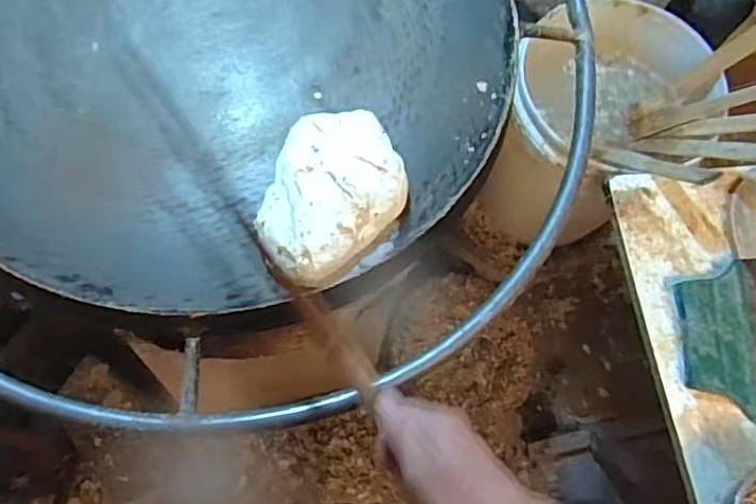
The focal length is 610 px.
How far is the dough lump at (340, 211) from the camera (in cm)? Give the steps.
Edges: (322, 113), (322, 290)
True span ≈ 15.8 cm
Span in pixels = 290 − 113 = 177 px
Depth = focal length × true span ÷ span in pixels = 610 × 15.8 ÷ 177 = 54.5 cm
